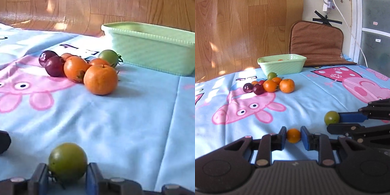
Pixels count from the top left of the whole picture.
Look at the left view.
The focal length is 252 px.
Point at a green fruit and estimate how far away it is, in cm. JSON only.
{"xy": [67, 166], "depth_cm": 14.0}
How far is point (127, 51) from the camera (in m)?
0.368
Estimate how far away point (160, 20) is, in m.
0.519
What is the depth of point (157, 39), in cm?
32.4
